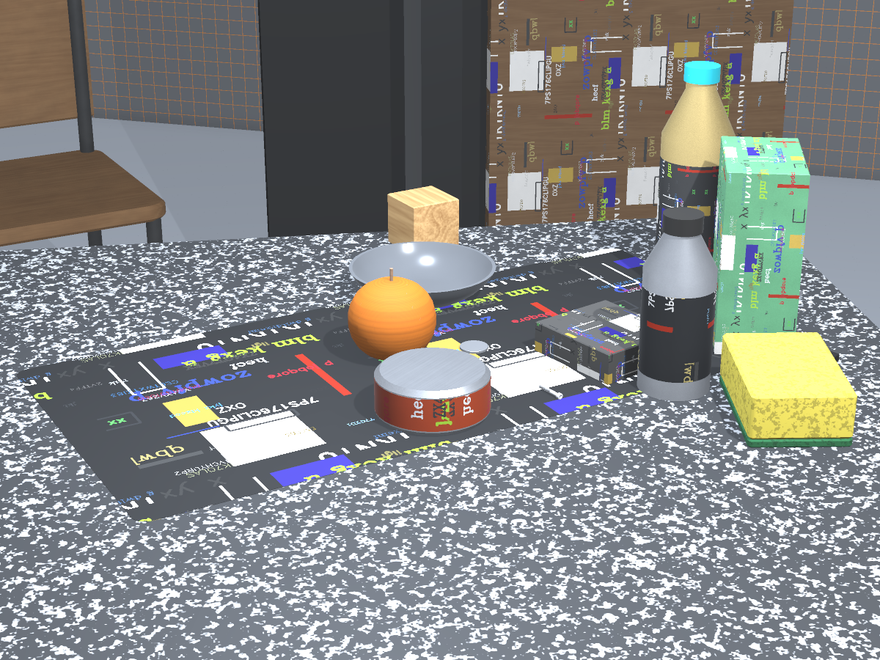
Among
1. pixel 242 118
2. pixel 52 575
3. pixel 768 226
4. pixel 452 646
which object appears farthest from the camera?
pixel 242 118

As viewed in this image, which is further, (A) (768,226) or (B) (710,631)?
(A) (768,226)

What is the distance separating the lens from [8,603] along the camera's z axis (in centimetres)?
94.5

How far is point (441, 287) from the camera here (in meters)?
1.405

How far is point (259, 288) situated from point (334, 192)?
166.0 cm

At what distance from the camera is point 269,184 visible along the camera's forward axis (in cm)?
303.4

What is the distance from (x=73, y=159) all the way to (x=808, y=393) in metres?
2.308

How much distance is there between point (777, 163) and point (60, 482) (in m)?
0.585

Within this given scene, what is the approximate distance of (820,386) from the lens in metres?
1.128

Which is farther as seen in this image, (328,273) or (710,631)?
(328,273)

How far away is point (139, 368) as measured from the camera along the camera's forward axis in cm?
125.6

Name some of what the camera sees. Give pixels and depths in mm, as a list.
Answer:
- sponge [787, 390]: 1123 mm
- can [432, 391]: 1134 mm

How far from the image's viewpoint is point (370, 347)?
4.081 ft

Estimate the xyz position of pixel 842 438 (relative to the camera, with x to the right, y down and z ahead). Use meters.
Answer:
(0.281, 0.076, 1.130)

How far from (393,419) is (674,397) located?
21.3 cm

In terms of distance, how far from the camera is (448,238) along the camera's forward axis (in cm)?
150.1

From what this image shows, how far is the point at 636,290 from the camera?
1.409 m

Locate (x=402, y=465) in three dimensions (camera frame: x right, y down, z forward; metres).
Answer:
(-0.026, 0.093, 1.107)
